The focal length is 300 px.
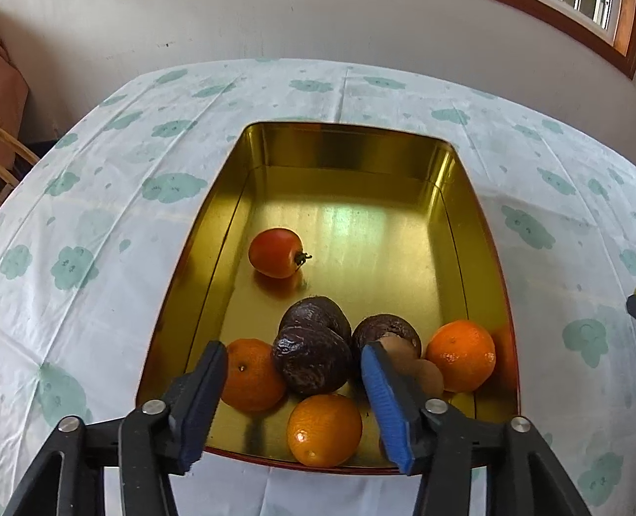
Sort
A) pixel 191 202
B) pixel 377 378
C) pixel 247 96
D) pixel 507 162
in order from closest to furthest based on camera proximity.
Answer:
pixel 377 378 < pixel 191 202 < pixel 507 162 < pixel 247 96

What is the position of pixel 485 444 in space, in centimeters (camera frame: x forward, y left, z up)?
(6.3, -4.8, -5.0)

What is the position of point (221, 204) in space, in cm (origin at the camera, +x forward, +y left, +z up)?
(19.2, 6.3, 3.6)

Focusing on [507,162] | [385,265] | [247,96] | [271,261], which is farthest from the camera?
[247,96]

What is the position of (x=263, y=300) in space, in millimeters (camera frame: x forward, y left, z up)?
(185, 34, -27)

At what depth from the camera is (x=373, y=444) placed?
0.135 meters

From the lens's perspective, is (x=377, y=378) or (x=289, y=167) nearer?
(x=377, y=378)

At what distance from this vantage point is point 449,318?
0.181 metres

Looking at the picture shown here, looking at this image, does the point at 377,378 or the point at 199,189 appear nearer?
the point at 377,378

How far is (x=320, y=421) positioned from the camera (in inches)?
4.49

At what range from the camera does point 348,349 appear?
0.425 ft

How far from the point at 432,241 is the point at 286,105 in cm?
25.2

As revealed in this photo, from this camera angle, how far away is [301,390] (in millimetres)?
130

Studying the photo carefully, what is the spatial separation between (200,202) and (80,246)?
0.120 m

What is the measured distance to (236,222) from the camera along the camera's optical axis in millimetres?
219

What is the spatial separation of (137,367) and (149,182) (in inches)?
7.19

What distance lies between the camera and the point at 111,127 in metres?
0.342

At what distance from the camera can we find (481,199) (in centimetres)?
25.3

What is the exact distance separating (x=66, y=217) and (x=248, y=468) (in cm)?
28.8

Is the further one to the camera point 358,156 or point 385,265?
point 358,156

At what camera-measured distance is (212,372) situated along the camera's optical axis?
3.56 inches

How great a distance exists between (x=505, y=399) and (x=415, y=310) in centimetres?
8.2

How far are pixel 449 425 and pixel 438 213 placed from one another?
20.0 centimetres
